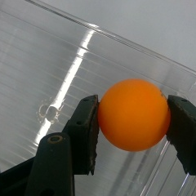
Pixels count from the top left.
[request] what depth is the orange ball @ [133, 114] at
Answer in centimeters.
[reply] About 7.5 centimeters from the camera.
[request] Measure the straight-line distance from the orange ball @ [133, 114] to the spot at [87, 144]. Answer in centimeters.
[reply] 2.3 centimeters
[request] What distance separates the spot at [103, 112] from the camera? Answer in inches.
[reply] It's 3.3 inches away.
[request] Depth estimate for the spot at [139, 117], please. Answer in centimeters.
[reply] 7.5 centimeters from the camera.
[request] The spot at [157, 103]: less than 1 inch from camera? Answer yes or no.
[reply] No
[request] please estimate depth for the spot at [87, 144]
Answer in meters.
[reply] About 0.071 meters.
